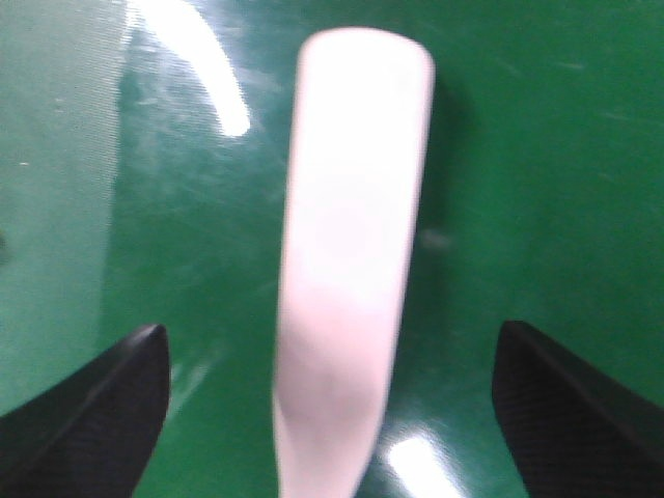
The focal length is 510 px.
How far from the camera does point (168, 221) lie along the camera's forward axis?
22.2 cm

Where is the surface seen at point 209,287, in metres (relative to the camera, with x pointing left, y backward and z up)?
(0.054, -0.228, -0.024)

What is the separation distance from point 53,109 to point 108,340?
0.104 meters

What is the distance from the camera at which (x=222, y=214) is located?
219 mm

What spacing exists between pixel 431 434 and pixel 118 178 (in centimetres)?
17.9

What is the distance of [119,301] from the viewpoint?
232 mm

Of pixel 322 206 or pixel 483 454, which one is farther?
pixel 483 454

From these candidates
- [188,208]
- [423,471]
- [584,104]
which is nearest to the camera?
[584,104]

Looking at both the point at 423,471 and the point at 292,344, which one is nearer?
the point at 292,344

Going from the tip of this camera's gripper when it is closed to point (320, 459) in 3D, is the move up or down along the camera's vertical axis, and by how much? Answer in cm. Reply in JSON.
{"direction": "down", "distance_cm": 4.6}

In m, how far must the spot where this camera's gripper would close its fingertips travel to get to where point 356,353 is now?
0.050

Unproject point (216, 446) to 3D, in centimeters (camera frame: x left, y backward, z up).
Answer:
(5.4, -24.7, -10.2)

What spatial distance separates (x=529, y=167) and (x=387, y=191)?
80mm

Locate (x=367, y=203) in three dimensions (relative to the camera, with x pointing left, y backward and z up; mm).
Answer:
(-11, -158, 9)

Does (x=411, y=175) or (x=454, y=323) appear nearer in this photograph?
(x=411, y=175)

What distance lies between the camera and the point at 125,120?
0.213m

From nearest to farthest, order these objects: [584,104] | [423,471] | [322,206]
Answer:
[322,206]
[584,104]
[423,471]

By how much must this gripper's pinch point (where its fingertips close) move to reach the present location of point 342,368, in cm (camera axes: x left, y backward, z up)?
(-0.4, -4.9, -1.5)

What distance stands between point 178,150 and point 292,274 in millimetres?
84

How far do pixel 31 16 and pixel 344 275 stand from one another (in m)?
0.166

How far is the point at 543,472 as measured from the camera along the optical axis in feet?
0.324

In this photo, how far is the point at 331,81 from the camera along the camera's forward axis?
15.0cm

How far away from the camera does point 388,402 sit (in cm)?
23.4

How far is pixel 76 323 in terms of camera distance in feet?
0.777

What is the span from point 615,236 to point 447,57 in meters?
0.099

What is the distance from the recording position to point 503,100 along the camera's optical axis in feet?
0.661

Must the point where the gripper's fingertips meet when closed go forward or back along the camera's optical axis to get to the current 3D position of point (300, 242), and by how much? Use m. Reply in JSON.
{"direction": "forward", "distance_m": 0.043}
